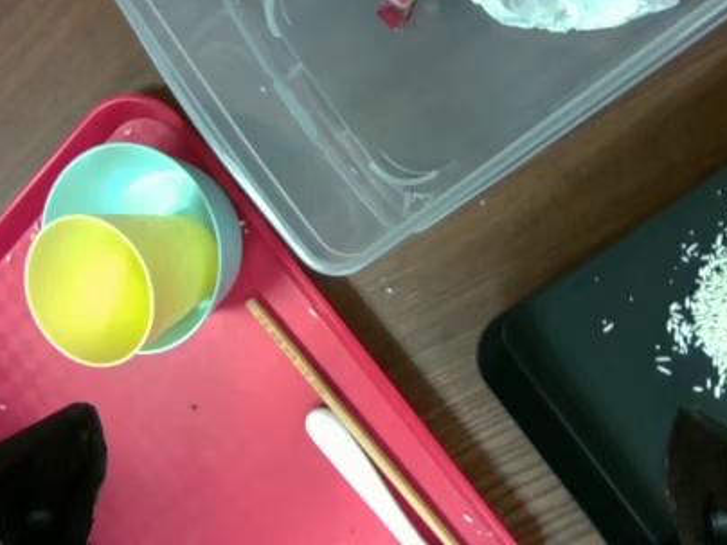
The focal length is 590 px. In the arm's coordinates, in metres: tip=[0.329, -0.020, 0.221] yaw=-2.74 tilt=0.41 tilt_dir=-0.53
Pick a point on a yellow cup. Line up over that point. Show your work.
Yellow cup: at (119, 267)
Spot straight below the gripper: (492, 242)
Gap right in the image ≈ -0.191 m
Gap up in the image ≈ -0.015 m
Image right, in the arm's axes = (cos(yaw), sin(yaw)) = (cos(-2.74), sin(-2.74)) = (-0.920, -0.391)
Image up, in the arm's axes = (-sin(yaw), cos(yaw)) = (0.391, -0.920)
Move = gap right × image right + gap up × image up = -0.191 × (-0.920, -0.391) + (-0.015) × (0.391, -0.920) = (0.170, 0.088) m
Goal = tip + move = (0.329, -0.020) + (0.170, 0.088) = (0.499, 0.068) m
Distance to move = √(0.170² + 0.088²) = 0.191 m
Lined up before moving (within 0.02 m)? 0.191 ≥ 0.02, so no
